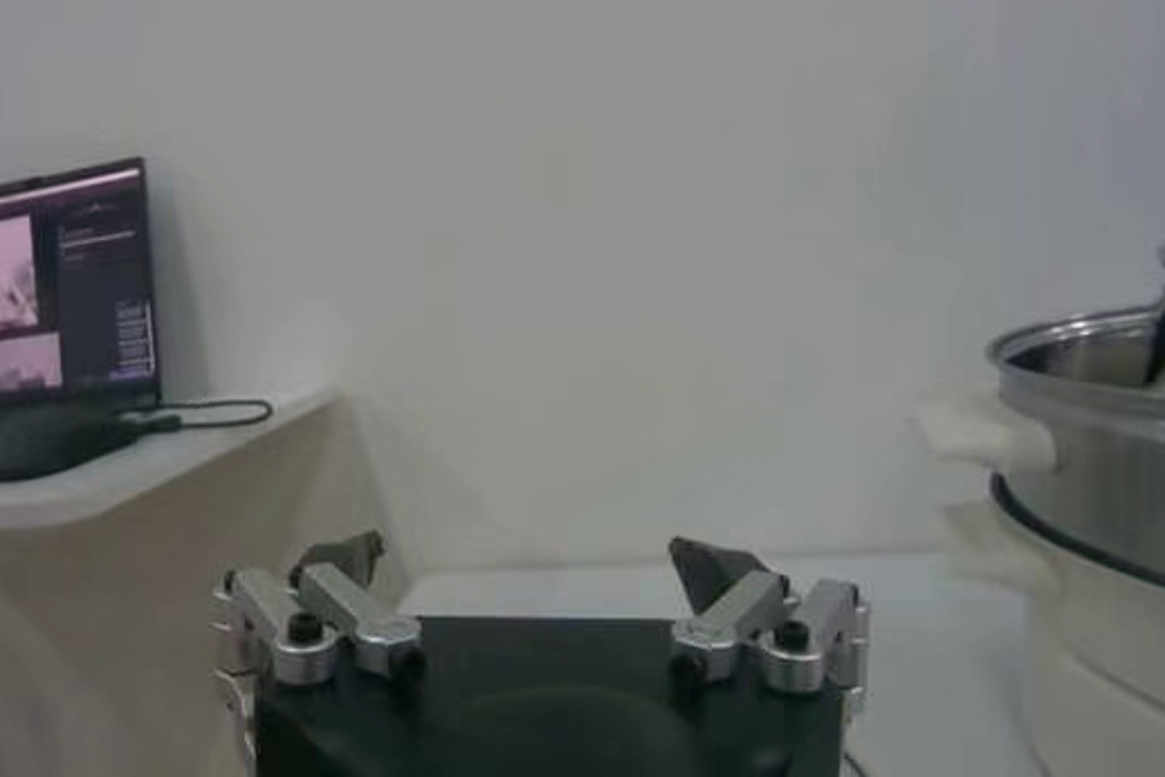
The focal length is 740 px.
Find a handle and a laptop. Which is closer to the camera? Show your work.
Handle: pixel (977, 432), depth ≈ 33.8 cm
Laptop: pixel (19, 257), depth ≈ 81.2 cm
Compare the depths: 33.8 < 81.2
Answer: handle
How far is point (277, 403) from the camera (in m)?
0.697
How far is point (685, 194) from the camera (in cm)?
66.0
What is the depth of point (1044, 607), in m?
0.344
